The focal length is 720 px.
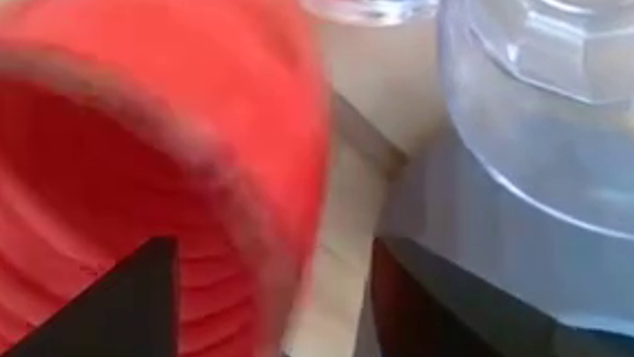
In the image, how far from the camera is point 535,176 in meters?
0.171

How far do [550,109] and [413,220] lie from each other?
45mm

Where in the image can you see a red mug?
[94, 194]

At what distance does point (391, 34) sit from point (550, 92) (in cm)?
4.3

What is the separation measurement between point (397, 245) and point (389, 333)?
0.47 inches

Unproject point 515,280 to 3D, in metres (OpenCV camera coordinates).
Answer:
(0.038, 0.020, 0.148)

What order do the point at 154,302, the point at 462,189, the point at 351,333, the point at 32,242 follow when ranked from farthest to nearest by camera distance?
the point at 351,333 > the point at 462,189 > the point at 32,242 > the point at 154,302

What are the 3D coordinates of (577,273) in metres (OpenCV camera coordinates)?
(0.050, 0.018, 0.150)

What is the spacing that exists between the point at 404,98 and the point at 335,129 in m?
0.022

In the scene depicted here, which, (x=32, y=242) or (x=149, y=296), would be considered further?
(x=32, y=242)

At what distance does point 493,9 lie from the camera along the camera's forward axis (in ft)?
0.609

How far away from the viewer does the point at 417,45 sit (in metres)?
0.198

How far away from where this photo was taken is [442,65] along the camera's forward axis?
7.04 inches

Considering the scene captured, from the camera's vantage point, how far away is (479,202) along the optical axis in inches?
6.81

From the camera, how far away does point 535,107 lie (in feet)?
0.621

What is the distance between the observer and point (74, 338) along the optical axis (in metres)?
0.068

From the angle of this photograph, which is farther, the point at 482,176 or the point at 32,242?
the point at 482,176

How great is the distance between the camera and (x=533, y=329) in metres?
0.078
